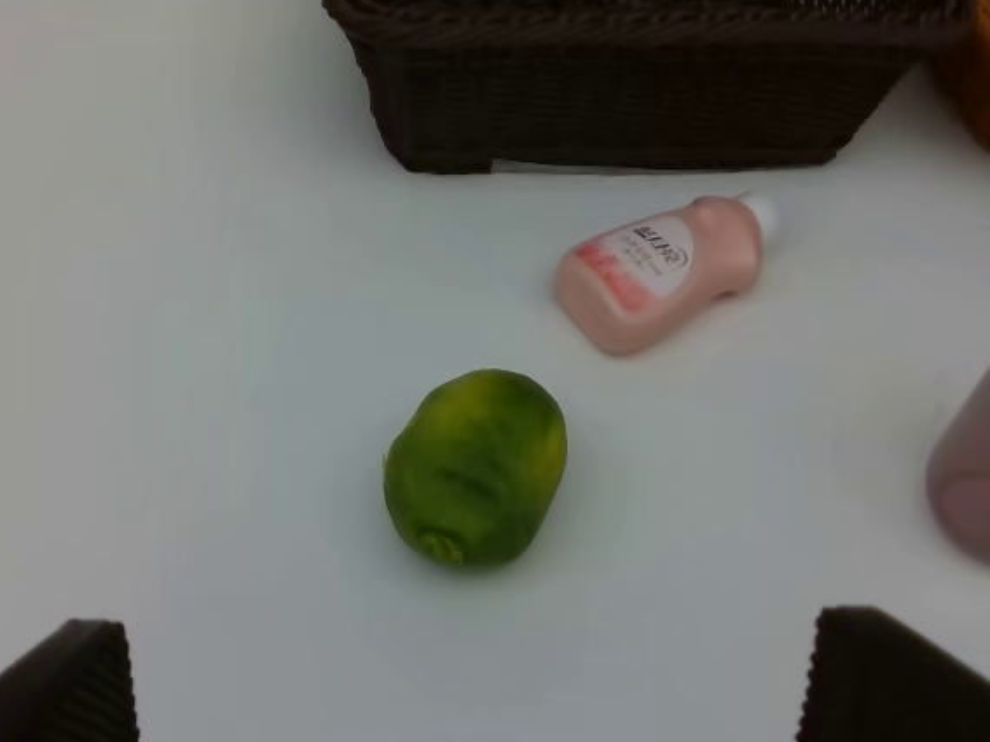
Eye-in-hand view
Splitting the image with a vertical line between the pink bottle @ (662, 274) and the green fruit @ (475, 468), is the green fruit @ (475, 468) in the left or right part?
left
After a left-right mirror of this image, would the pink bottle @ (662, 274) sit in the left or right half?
left
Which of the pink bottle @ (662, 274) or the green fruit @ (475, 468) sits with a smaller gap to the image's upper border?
the pink bottle
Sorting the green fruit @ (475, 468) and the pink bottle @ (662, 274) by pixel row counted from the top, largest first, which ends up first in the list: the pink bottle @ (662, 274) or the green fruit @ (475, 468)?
the green fruit
